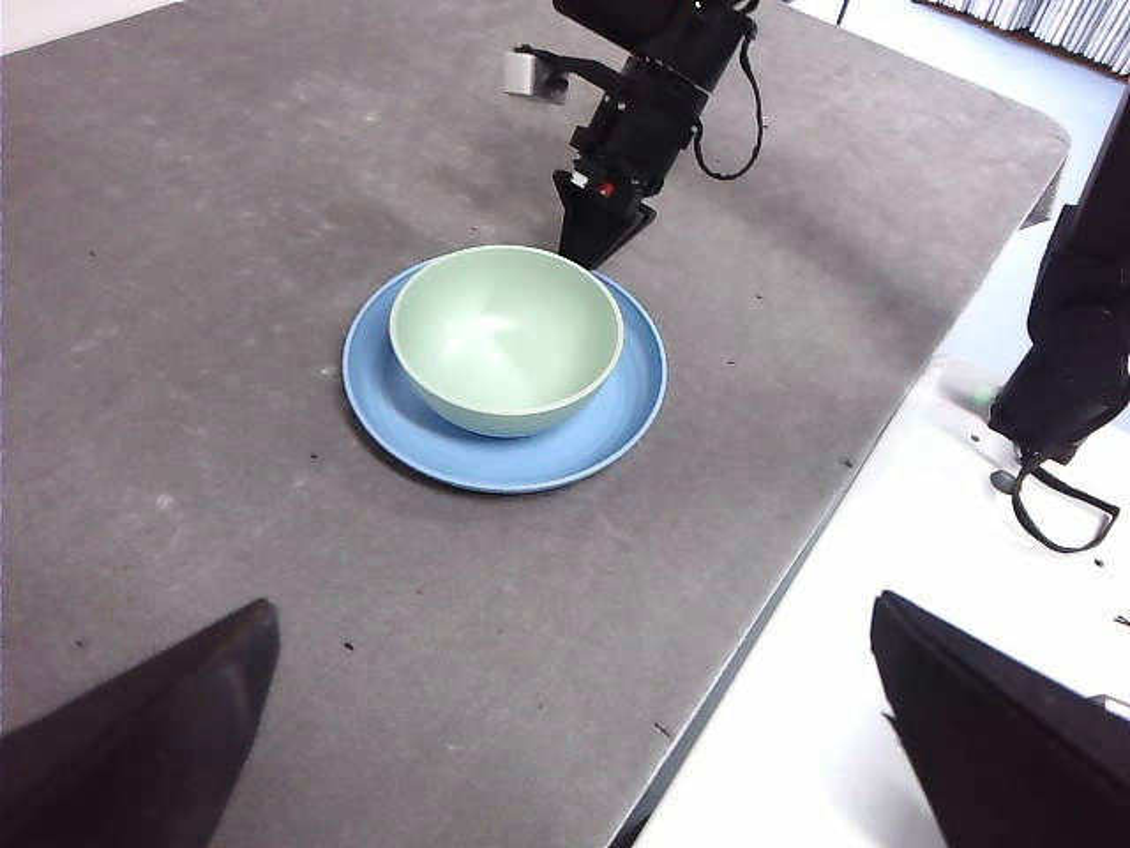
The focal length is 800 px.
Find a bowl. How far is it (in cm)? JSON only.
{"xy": [504, 331], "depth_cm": 53.0}
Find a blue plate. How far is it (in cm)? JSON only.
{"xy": [555, 458], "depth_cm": 48.2}
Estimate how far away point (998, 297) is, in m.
0.662
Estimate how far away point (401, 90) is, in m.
0.752
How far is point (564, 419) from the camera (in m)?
0.472
